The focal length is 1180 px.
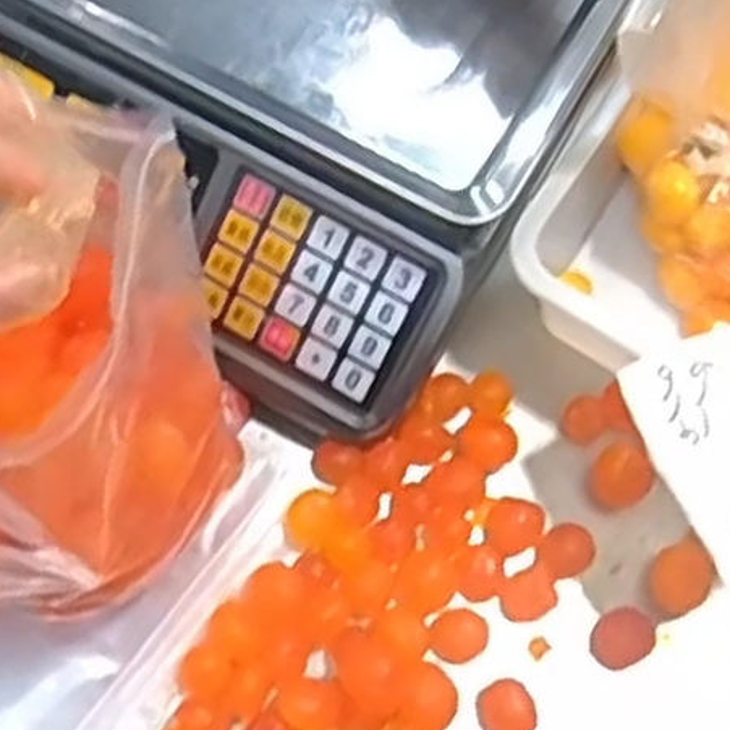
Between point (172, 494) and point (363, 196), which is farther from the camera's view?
point (363, 196)

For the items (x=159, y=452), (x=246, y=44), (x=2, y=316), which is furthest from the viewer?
(x=246, y=44)

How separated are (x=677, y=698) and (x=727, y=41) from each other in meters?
0.318

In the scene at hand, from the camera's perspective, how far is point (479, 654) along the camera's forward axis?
597mm

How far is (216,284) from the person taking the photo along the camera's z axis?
60.0cm

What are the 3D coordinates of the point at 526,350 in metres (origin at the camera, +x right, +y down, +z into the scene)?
(0.090, -0.009, 0.665)

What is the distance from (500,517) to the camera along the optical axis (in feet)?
2.030

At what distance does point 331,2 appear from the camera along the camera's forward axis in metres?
0.589

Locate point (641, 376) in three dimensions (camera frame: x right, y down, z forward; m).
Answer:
(0.126, 0.004, 0.546)

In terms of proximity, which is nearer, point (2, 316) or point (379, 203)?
point (2, 316)

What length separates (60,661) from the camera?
0.588m

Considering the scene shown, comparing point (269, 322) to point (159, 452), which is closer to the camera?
point (159, 452)

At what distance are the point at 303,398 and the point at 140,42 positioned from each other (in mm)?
199

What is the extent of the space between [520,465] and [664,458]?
0.108 metres

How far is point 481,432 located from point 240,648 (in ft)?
0.534

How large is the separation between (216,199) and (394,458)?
0.163 m

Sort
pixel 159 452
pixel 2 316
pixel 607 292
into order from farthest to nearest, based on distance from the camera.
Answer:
1. pixel 607 292
2. pixel 159 452
3. pixel 2 316

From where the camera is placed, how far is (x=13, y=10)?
60.3cm

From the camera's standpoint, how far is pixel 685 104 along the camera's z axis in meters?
0.568

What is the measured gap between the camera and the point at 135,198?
1.256 ft

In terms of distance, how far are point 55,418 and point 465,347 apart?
35.7 cm

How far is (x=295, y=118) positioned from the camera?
1.874 ft

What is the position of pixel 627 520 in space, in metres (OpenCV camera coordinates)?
(0.137, 0.080, 0.635)
